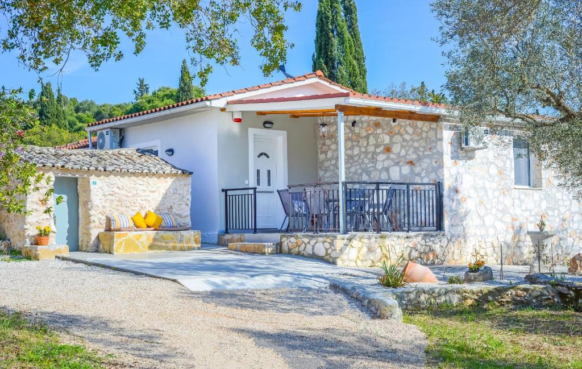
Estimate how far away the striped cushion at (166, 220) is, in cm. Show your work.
Edge pixels: (160, 224), (177, 224)
True size ~ 34.0 cm
Size in pixels = 177 - 160 = 17 px
Focal length ~ 560 px
Distance from the camera = focal length * true size / size in pixels = 560 * 34.0 / 17 = 1120.0 cm
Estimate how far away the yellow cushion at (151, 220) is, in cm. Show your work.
Edge pixels: (150, 210), (150, 227)
True size ~ 32.9 cm
Size in pixels = 227 - 210 = 17 px
Distance from the camera = focal length * true size / size in pixels = 560 * 32.9 / 17 = 1083.8 cm
